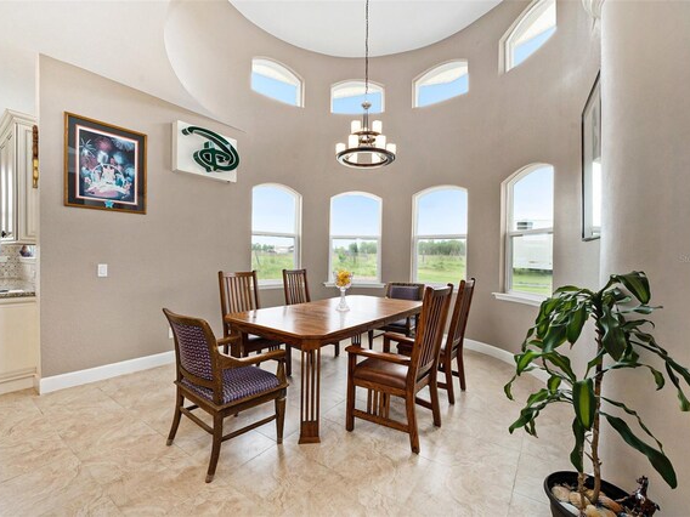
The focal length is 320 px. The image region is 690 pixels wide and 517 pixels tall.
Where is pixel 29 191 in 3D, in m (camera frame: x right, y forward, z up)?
(-2.99, 2.96, 0.64)

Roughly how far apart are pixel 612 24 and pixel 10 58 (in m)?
4.56

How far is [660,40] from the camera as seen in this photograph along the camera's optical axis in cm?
144

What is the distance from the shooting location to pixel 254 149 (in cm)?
451

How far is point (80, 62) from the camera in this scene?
2855mm

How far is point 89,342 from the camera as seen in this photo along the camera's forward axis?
308 centimetres

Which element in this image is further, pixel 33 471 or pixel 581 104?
pixel 581 104

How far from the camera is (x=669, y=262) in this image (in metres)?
1.40

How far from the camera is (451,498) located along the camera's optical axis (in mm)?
1710

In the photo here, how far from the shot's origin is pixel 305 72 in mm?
5056

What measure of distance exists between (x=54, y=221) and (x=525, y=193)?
4936 millimetres

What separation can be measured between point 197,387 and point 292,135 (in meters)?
4.02

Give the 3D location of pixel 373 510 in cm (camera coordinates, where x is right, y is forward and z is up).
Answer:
(14, 161, -125)

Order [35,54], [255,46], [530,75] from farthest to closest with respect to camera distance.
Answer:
[255,46] > [530,75] > [35,54]

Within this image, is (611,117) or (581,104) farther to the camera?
(581,104)

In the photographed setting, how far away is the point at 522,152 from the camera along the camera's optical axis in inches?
149

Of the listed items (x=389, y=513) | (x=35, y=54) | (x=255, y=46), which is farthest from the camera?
(x=255, y=46)

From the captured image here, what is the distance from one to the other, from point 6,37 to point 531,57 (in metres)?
4.94

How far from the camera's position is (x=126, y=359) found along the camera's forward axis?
3.34 metres

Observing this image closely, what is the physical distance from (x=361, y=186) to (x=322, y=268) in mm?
1476

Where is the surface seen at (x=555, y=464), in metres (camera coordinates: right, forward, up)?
(1.28, 2.01, -1.25)

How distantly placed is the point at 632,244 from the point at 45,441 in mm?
3578

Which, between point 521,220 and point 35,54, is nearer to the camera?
point 35,54
